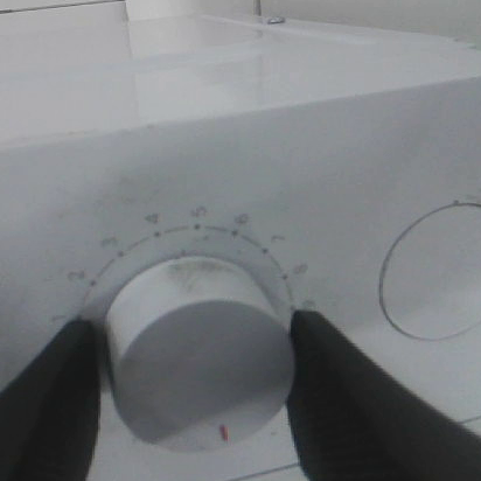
### please estimate depth for the round button seen at (448,271)
In centimetres, please. Digits only.
13.5

### From the wrist cam's point of view, where is the round button seen at (448,271) relative to the gripper's aim, horizontally and vertically (centimetres)? Digits only. Positive means left and down.
[-6.3, -1.1]

